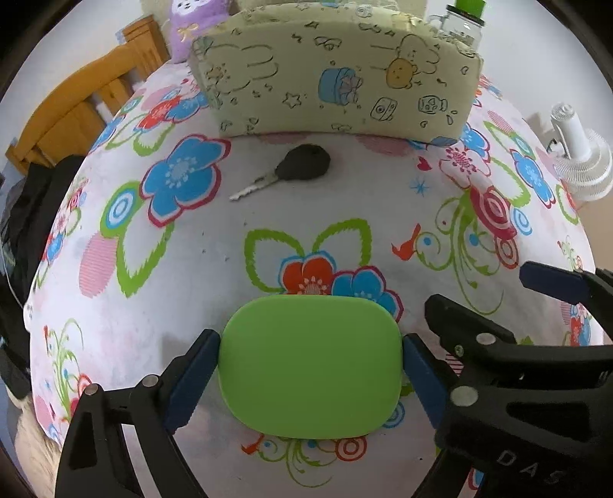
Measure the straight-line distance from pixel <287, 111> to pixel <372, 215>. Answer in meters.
About 0.099 m.
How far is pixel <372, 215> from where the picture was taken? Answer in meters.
About 0.142 m.
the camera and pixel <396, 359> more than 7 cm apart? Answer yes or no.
Yes.
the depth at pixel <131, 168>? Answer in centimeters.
About 16.6 cm.
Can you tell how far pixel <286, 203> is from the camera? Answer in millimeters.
About 146 mm.
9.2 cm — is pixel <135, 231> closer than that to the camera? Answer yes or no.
No.
